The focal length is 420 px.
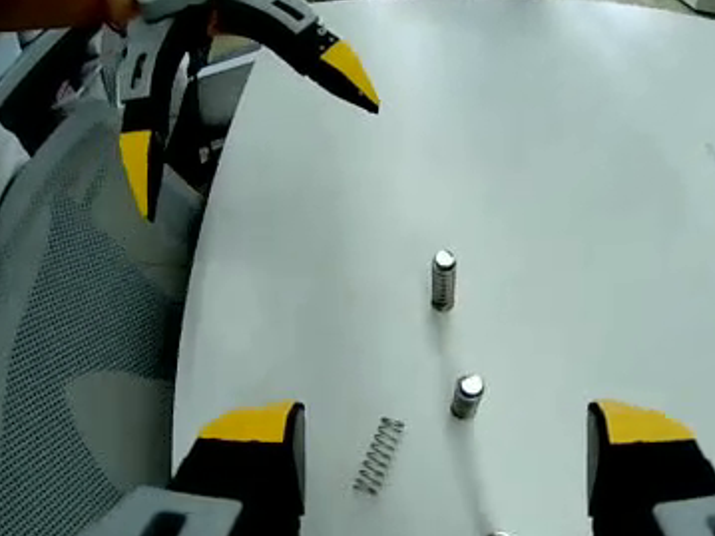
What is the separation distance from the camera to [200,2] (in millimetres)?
215

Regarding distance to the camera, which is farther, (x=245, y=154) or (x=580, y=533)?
(x=245, y=154)

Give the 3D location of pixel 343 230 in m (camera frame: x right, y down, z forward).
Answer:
(-0.012, -0.031, 0.354)

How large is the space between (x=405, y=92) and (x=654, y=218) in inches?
12.09

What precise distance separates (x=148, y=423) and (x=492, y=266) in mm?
301

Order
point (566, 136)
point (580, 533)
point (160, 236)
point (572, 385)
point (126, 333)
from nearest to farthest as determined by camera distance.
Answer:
1. point (580, 533)
2. point (572, 385)
3. point (126, 333)
4. point (160, 236)
5. point (566, 136)

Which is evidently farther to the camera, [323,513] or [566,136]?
[566,136]

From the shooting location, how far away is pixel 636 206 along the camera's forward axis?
32.6 centimetres

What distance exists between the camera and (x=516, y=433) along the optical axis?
9.62 inches

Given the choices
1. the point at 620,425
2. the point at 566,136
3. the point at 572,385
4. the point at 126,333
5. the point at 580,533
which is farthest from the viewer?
the point at 566,136

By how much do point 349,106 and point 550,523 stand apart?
0.439 meters

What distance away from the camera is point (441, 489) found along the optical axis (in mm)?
233

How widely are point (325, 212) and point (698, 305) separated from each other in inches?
13.08

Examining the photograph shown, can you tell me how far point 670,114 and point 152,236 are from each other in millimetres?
598

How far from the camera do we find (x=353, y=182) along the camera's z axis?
15.06 inches

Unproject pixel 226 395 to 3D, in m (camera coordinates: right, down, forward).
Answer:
(-0.097, 0.092, 0.286)

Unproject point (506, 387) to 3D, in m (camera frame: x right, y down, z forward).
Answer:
(0.097, 0.083, 0.263)

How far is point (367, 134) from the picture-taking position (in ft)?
1.376

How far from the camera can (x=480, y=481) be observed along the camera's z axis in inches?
9.13

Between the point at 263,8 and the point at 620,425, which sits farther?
the point at 263,8

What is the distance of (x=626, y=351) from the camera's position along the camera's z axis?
0.258m

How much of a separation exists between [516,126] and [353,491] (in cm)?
37.5

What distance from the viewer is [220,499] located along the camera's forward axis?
0.236ft
